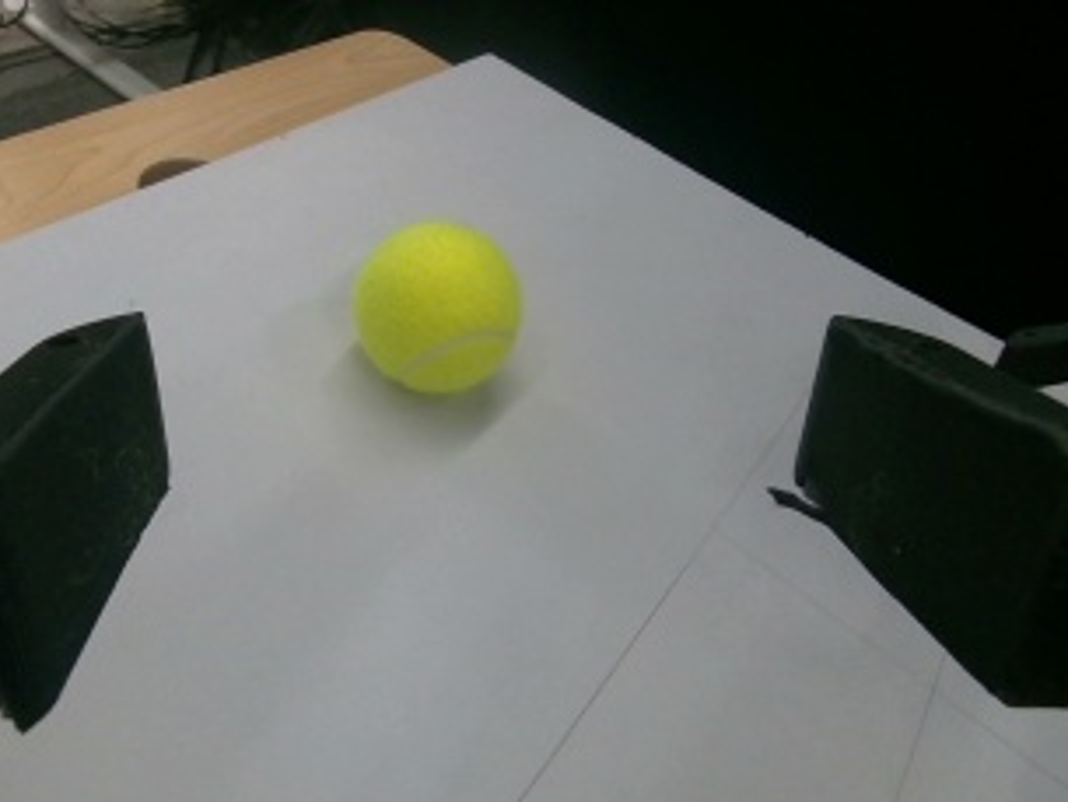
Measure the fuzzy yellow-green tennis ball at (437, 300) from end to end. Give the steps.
True span ≈ 6.3 cm
Endpoints: (437, 222), (437, 390)
Span in pixels = 390 - 222 = 168 px
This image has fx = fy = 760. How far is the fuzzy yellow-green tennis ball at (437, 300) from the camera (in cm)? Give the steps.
Depth = focal length * true span / span in pixels = 760 * 6.3 / 168 = 28.5 cm
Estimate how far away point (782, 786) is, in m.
0.238
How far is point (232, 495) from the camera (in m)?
0.268
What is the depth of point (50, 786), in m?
0.199
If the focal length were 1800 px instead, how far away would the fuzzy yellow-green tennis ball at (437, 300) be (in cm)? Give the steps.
Depth = focal length * true span / span in pixels = 1800 * 6.3 / 168 = 67.5 cm
